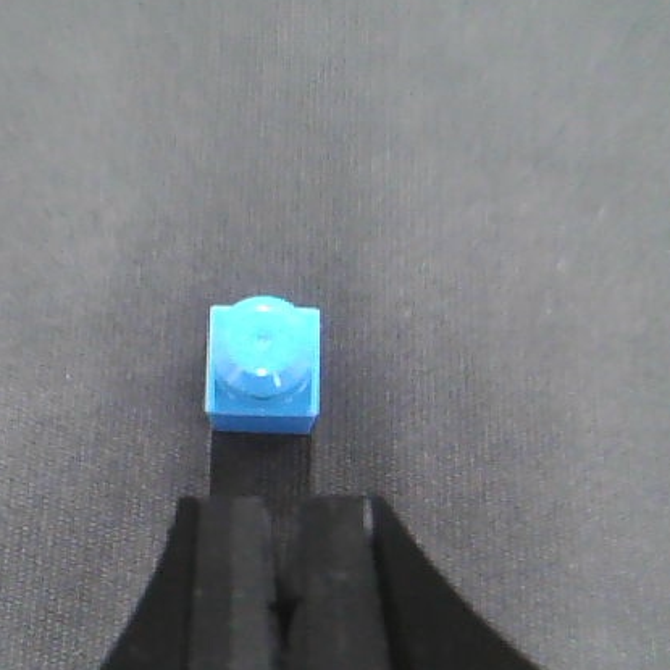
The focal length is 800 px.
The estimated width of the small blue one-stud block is 3 centimeters.
